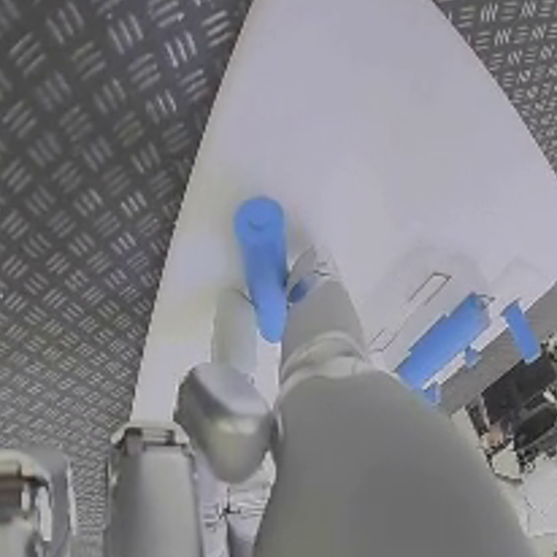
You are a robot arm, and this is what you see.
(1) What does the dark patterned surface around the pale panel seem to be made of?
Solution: It looks like metal tread plate with a raised pattern.
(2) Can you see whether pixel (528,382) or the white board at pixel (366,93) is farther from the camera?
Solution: Pixel (528,382).
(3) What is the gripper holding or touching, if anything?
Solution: A blue cylinder
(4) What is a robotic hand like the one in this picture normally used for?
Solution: It is normally used for grasping and moving objects.
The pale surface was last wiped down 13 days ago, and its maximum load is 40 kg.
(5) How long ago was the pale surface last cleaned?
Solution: It was last wiped down 13 days ago.
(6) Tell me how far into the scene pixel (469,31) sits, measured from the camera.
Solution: ~0.099 m.
